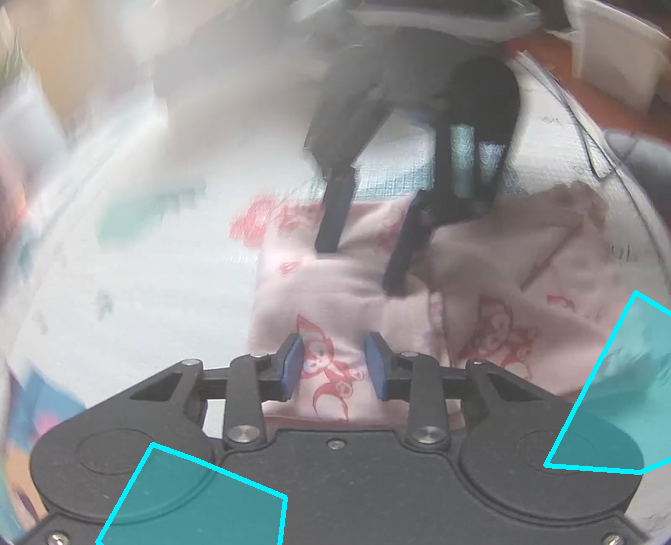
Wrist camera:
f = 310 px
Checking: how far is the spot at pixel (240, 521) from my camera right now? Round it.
0.04 m
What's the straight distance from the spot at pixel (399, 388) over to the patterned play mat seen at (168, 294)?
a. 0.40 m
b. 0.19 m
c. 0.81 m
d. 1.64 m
b
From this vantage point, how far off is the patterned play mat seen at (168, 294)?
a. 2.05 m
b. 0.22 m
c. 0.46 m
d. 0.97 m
b
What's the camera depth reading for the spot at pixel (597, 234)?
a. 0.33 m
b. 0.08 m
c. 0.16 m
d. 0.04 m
c
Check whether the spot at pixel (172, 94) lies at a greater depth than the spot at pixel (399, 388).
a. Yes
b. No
a
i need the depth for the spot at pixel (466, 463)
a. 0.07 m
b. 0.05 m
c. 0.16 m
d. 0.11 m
b
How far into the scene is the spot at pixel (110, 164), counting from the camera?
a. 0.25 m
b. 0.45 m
b
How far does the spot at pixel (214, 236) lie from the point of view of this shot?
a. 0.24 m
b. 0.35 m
a
